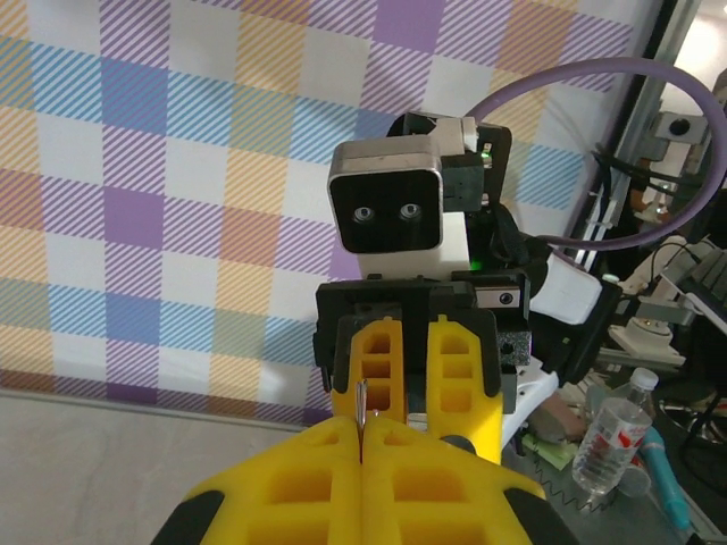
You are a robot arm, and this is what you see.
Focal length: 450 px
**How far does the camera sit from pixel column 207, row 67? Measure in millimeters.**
Roughly 596 mm

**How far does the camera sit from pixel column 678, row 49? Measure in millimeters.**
Roughly 590 mm

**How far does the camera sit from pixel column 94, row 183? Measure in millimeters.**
Roughly 649 mm

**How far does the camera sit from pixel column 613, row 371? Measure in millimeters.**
Roughly 1190 mm

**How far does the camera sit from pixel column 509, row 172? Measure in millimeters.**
Roughly 671 mm

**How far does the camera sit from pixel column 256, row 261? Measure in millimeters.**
Roughly 708 mm

